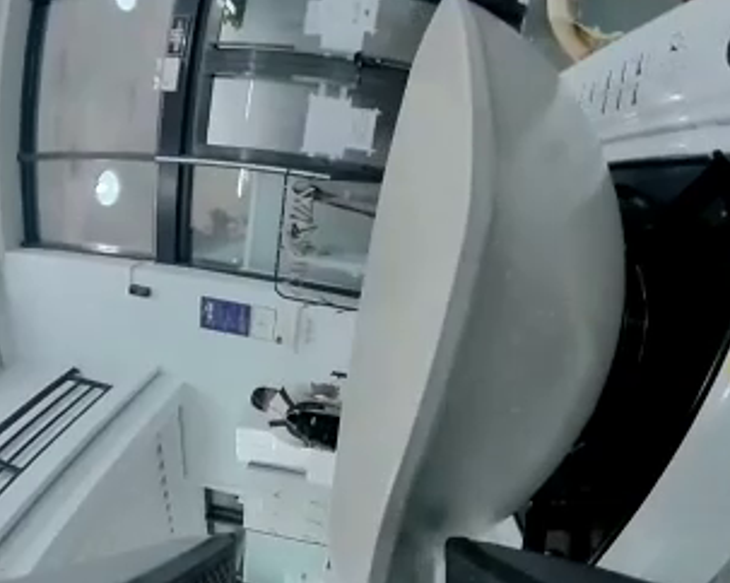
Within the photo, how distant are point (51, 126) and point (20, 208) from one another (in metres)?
0.867

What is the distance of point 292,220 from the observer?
2518 millimetres

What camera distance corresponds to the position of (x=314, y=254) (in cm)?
250.2

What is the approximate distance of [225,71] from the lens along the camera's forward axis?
251.5 centimetres

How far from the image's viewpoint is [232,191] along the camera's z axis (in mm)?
2821

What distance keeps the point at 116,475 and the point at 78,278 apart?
1803mm

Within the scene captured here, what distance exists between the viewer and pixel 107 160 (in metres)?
2.736

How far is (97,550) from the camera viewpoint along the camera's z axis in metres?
1.933

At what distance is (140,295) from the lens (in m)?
2.698

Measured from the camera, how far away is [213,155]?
2.696 meters

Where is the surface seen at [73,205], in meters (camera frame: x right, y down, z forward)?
(-2.660, -0.920, 2.829)

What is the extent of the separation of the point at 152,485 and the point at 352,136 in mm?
3656

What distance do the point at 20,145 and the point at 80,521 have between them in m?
3.418

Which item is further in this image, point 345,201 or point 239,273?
point 239,273

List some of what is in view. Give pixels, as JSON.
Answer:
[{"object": "pan", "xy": [490, 242]}]

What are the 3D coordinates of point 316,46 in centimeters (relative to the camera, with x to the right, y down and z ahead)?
(-31.0, -177.9, 246.9)

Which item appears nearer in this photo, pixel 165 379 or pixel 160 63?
pixel 160 63
